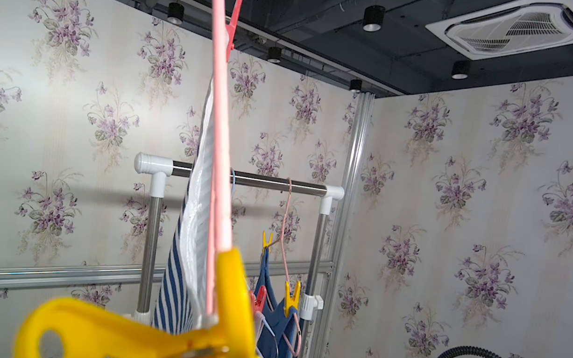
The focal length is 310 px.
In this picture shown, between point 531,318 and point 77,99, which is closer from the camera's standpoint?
point 77,99

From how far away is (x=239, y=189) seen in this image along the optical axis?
902 millimetres

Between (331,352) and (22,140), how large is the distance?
43.27 inches

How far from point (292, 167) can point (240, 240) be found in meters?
0.269

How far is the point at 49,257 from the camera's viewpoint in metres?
0.586

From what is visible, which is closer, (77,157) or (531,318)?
(77,157)

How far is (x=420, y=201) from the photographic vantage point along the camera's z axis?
98.2 cm

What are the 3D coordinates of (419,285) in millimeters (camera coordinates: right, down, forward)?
(362, 286, 947)

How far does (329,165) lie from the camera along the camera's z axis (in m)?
1.105

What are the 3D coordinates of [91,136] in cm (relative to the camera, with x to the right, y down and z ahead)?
(-42.3, -8.9, 62.7)

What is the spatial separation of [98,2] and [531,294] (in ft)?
3.590

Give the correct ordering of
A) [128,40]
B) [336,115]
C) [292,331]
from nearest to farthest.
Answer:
[292,331] < [128,40] < [336,115]

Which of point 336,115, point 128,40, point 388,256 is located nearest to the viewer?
point 128,40

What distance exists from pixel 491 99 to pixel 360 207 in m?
0.426

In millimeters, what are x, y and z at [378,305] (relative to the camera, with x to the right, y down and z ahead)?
(277, 373, 1023)

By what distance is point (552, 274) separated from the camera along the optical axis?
29.98 inches

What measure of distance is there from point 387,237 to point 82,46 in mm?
943

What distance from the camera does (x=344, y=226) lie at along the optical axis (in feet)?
3.725

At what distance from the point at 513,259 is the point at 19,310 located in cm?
110.2

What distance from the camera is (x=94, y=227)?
645 millimetres

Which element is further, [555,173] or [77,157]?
[555,173]

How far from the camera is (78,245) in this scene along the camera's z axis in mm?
625

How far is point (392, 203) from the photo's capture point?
1.042 meters
